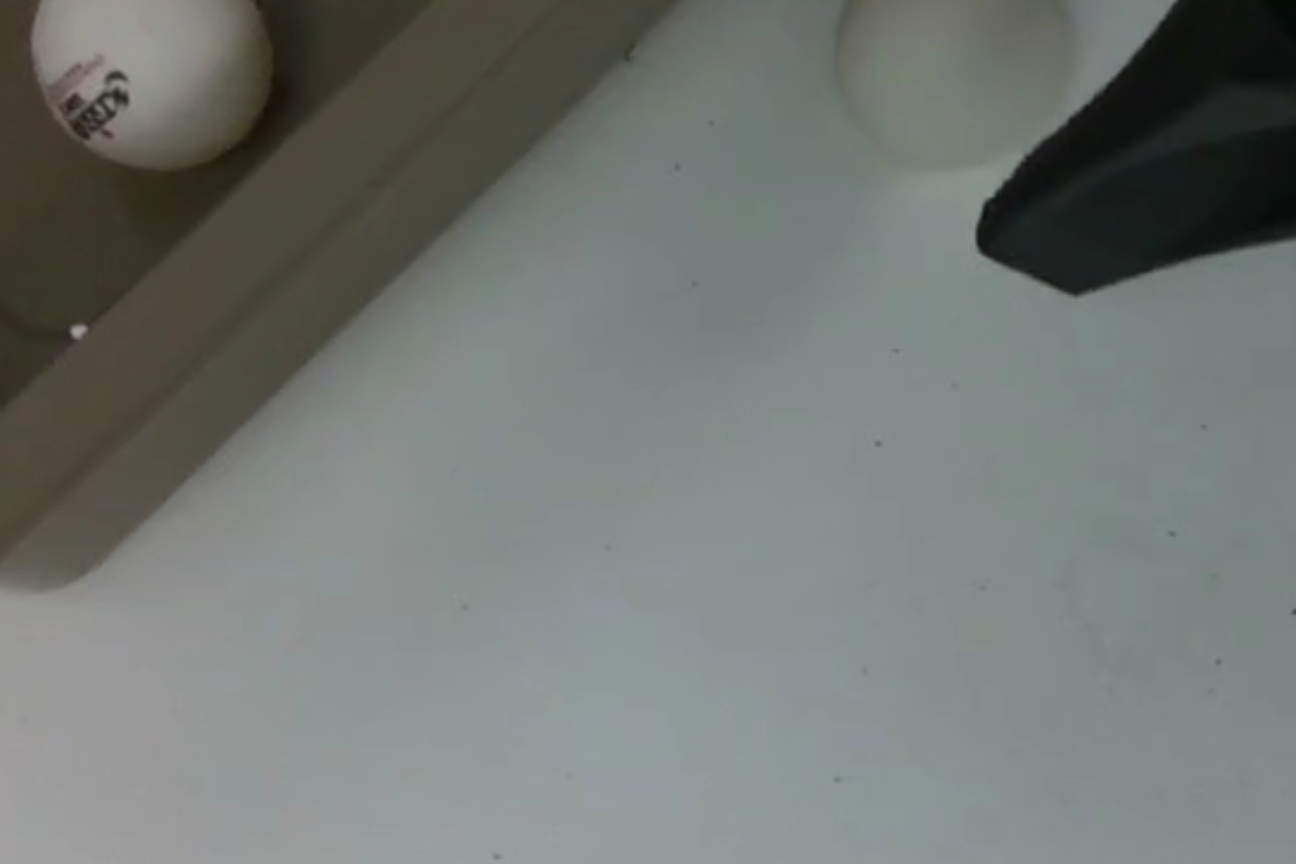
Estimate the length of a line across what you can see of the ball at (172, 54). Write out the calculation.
Physical size ≈ 4.0 cm
Edge pixels: (34, 54), (271, 54)
Size in pixels = 271 - 34 = 237 px
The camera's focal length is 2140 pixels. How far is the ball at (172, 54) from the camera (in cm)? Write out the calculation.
Depth = focal length × physical size / size in pixels = 2140 × 4.0 / 237 = 36.1 cm
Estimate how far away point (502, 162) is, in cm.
38.8
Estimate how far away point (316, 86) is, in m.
0.409
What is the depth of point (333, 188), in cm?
30.0
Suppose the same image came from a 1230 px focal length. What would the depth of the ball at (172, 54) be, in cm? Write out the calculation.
Depth = focal length × physical size / size in pixels = 1230 × 4.0 / 237 = 20.8 cm
